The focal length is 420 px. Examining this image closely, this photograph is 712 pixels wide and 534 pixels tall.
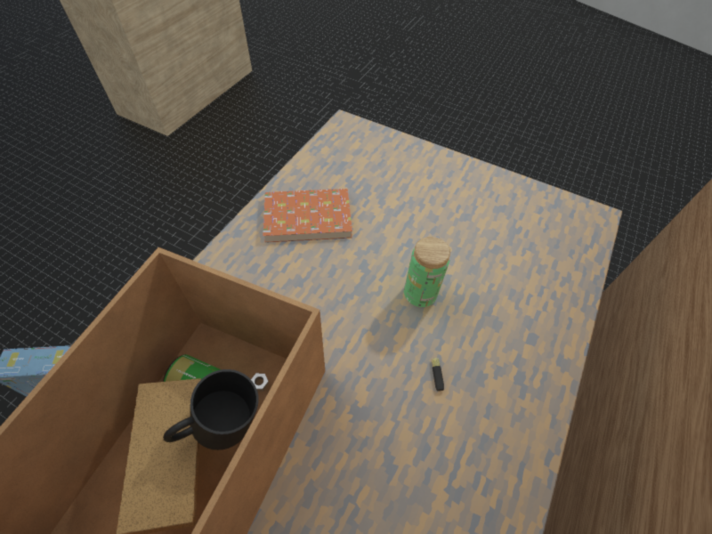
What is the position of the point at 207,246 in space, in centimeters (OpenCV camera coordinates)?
(-31.4, -4.2, 89.2)

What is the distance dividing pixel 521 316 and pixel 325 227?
0.434m

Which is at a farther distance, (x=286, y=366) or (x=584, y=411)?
(x=584, y=411)

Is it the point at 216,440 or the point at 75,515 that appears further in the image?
the point at 75,515

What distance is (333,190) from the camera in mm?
965

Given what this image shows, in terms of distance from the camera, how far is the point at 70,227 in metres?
1.785

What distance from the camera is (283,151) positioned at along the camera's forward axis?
6.882ft

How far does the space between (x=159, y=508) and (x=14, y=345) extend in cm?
134.7

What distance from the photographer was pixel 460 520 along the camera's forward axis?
61.7 cm

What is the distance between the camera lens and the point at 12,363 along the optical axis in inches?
21.77

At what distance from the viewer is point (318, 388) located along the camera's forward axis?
72.4cm

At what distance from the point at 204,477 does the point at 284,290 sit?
34.7 centimetres

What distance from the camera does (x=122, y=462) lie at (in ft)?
2.121

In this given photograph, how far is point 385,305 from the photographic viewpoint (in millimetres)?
821

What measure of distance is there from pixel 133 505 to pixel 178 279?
1.014ft

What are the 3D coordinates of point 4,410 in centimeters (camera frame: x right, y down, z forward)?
(-112.2, 45.9, 134.7)
